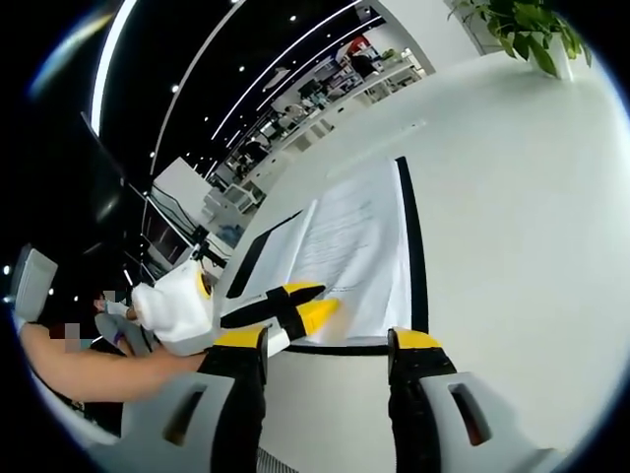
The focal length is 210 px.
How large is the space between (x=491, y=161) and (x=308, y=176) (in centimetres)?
55.8

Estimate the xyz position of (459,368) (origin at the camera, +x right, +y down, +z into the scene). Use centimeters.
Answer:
(9.6, 9.0, 10.4)

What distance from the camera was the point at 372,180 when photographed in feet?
1.126

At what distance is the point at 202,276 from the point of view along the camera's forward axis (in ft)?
0.532

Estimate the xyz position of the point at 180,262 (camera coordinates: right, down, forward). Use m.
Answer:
(-0.530, 0.080, 0.636)

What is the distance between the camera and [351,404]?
0.449 feet

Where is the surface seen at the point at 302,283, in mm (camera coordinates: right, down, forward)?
(-25, 51, 248)

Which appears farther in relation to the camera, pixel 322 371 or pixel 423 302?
pixel 322 371

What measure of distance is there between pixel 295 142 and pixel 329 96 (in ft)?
5.310

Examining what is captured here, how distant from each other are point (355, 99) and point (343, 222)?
7.315 feet

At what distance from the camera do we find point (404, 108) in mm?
519

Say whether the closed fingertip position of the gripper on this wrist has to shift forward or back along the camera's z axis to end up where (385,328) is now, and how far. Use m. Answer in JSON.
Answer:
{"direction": "forward", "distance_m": 0.033}

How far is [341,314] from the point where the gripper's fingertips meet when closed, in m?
0.079

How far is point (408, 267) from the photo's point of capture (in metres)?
0.188

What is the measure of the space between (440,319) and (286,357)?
0.593 ft

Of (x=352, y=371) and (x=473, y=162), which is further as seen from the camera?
(x=473, y=162)

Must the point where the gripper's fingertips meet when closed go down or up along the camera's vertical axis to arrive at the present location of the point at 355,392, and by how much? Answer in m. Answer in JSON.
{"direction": "down", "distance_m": 0.069}

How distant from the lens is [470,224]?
0.559ft

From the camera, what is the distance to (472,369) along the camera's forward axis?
96mm

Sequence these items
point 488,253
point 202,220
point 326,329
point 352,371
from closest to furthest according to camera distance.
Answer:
point 488,253
point 352,371
point 326,329
point 202,220

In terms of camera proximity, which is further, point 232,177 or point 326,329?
point 232,177

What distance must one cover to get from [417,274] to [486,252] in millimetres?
70

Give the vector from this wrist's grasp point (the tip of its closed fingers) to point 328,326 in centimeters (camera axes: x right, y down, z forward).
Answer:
(0.1, 2.7, 7.8)

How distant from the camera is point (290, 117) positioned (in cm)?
470.2

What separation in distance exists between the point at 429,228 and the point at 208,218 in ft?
14.753

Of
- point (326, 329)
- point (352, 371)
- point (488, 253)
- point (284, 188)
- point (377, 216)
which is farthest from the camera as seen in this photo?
point (284, 188)

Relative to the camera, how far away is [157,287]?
13.5cm
